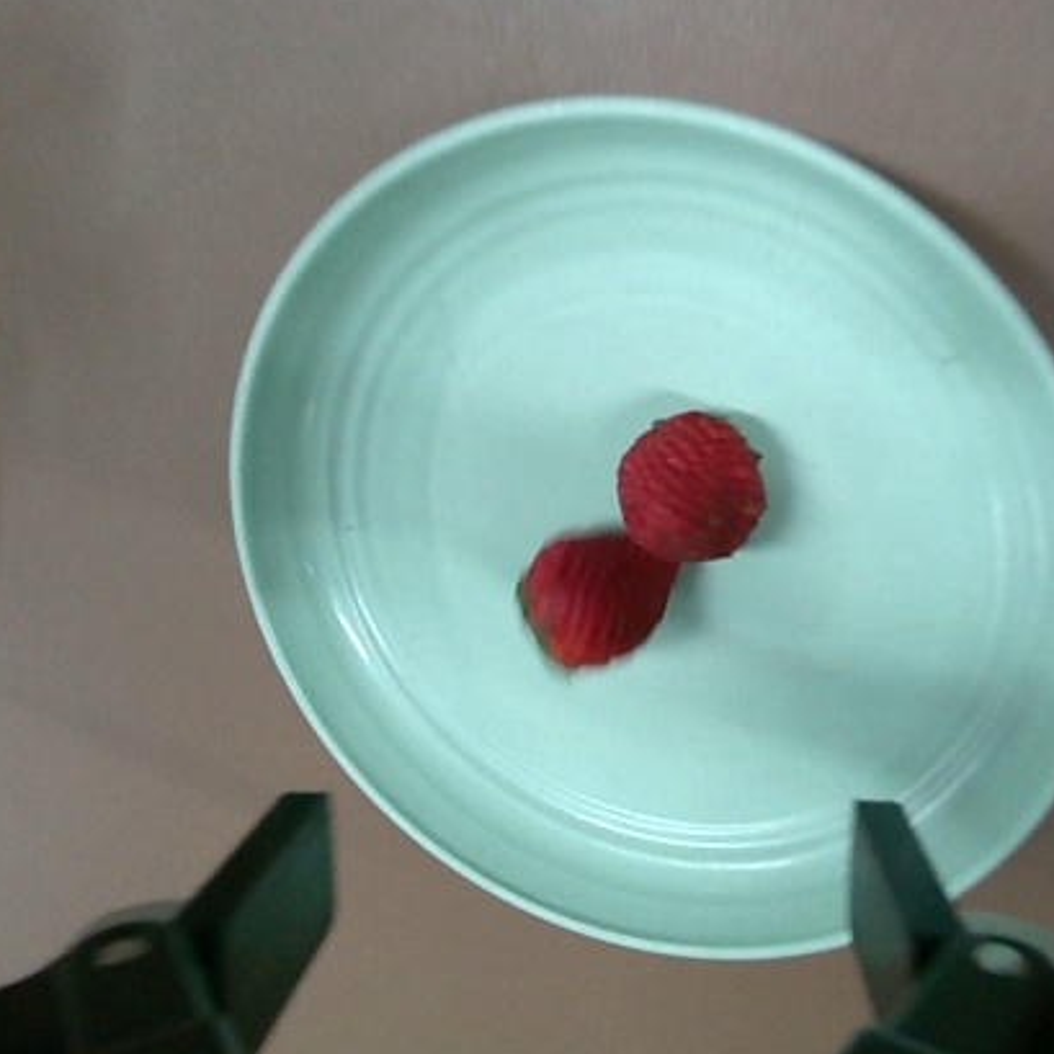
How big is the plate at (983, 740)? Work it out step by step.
True size ≈ 19.6 cm
Opposite edges: (343, 197), (1004, 859)
Size in the image = √((1004 - 343)² + (859 - 197)²) = 936 px
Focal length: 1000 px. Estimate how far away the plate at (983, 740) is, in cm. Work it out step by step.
Distance = focal length · true size / size in the image = 1000 · 19.6 / 936 = 20.9 cm
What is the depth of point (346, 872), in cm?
31.2
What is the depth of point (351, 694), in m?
0.260
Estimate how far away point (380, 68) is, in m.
0.221
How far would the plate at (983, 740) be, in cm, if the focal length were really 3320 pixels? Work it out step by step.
Distance = focal length · true size / size in the image = 3320 · 19.6 / 936 = 69.5 cm
